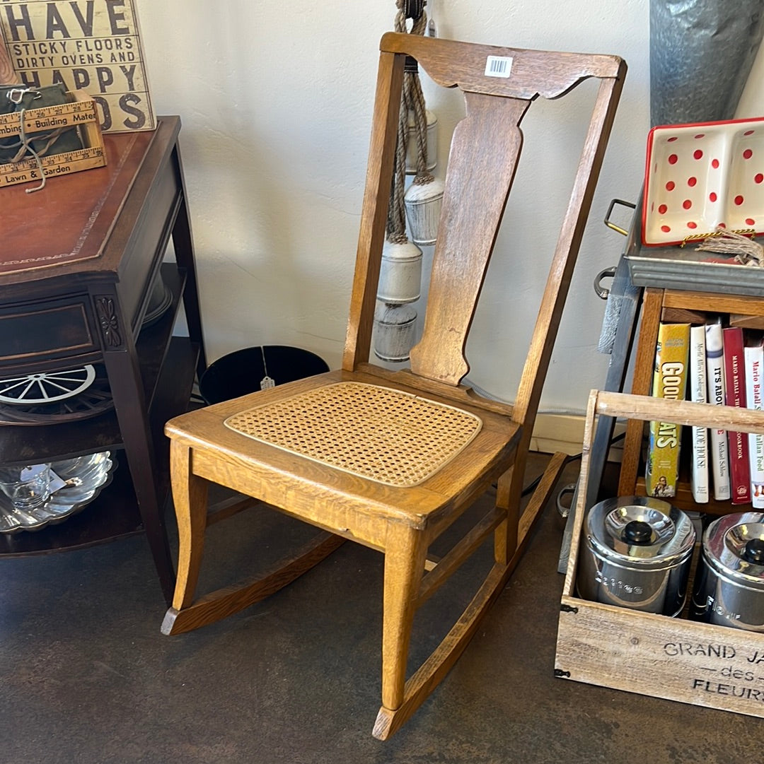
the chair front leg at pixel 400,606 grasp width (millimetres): 42
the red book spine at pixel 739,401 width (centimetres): 2.5
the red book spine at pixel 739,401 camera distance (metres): 1.798
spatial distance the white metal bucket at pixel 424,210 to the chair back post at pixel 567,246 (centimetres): 29.8
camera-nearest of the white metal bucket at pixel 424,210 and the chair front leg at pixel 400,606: chair front leg
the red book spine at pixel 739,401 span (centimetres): 25.8
